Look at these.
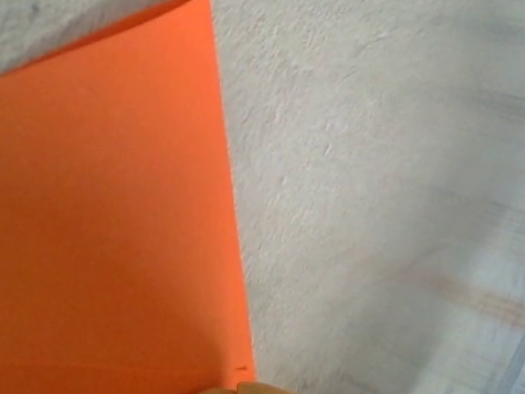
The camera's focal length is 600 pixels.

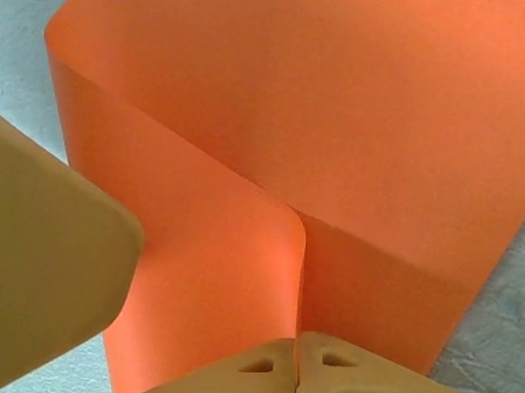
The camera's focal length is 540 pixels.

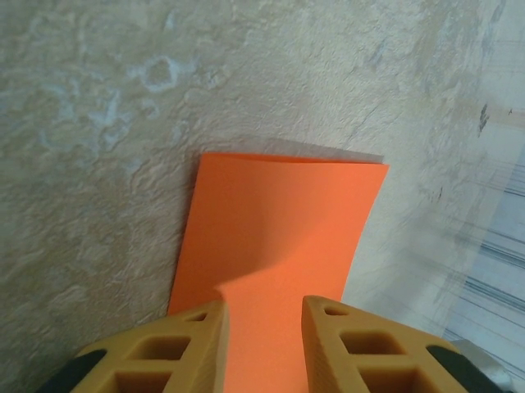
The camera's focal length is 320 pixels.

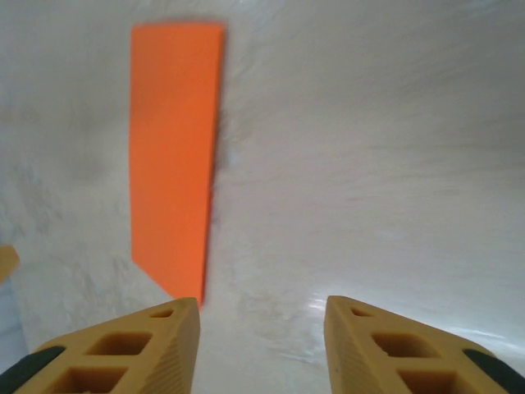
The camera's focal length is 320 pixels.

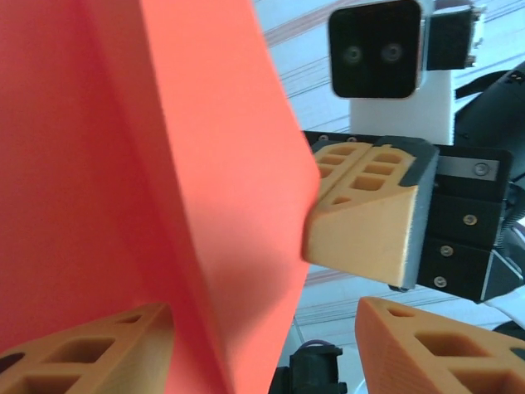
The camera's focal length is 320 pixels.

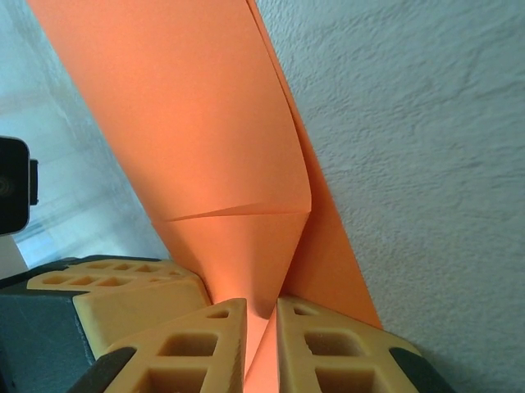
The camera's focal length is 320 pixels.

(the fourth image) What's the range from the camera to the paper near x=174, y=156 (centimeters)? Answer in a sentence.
I'd say 23.4 centimetres.
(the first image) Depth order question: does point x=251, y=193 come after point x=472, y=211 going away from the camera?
no
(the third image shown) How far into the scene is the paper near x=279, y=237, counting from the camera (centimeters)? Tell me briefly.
Close to 9.8 centimetres.
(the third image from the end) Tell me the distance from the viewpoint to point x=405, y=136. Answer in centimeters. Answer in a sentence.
I'd say 13.9 centimetres.
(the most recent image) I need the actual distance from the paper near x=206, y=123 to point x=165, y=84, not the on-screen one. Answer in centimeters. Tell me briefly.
About 1.7 centimetres.
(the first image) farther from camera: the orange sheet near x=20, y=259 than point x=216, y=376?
no
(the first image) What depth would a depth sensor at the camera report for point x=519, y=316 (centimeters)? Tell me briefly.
48.6 centimetres or so.
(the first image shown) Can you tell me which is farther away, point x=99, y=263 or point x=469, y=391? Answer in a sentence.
I think point x=469, y=391.
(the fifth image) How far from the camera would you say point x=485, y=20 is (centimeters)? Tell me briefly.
Roughly 51.0 centimetres.
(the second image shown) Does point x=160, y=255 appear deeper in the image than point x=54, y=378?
no
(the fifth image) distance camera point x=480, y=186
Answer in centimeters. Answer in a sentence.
I'd estimate 14.6 centimetres.
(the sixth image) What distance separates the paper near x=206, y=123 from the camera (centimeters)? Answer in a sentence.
Its depth is about 7.8 centimetres.
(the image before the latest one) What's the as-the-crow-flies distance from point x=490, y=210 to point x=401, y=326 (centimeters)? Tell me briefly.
Approximately 10.1 centimetres.
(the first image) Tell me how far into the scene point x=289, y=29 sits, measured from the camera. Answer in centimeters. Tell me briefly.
Looks like 8.7 centimetres.
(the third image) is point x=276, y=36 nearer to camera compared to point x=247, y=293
yes
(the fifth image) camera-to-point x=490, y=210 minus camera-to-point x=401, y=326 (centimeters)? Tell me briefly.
6.9 centimetres.
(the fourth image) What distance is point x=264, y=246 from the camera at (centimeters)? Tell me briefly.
Close to 19.9 centimetres.
